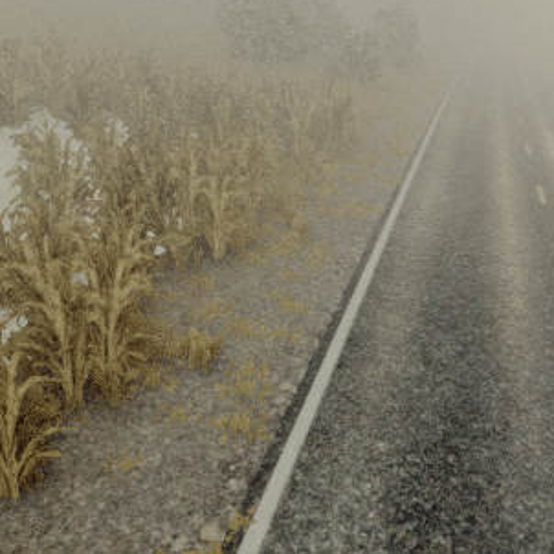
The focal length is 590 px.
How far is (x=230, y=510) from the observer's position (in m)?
5.58

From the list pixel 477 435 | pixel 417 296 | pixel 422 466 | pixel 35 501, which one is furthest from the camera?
pixel 417 296

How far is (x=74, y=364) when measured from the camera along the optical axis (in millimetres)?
6515

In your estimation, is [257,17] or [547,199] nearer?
[547,199]

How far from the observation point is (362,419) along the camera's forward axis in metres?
6.71

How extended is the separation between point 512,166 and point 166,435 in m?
15.6

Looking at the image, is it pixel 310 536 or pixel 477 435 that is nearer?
pixel 310 536

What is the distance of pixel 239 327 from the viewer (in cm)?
838

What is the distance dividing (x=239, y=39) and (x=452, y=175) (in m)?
16.8

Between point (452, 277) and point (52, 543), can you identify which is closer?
point (52, 543)

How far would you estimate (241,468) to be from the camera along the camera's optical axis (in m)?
6.08

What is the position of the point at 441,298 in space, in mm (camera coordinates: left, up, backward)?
(-2789, -358, -9592)

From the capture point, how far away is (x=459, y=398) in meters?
7.17

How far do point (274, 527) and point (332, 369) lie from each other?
103 inches

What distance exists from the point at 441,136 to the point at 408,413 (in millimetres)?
16239

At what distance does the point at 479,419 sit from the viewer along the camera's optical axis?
683 cm

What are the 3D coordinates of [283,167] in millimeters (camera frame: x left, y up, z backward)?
(-249, 2774, -15176)

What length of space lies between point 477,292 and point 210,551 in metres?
6.66

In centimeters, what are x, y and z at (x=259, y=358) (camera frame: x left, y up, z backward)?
(19, -110, -788)

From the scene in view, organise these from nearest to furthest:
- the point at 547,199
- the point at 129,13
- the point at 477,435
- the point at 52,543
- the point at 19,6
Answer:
the point at 52,543 → the point at 477,435 → the point at 547,199 → the point at 19,6 → the point at 129,13

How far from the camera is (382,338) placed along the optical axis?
8323mm

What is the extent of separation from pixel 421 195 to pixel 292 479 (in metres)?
10.2

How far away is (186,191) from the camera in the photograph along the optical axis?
397 inches
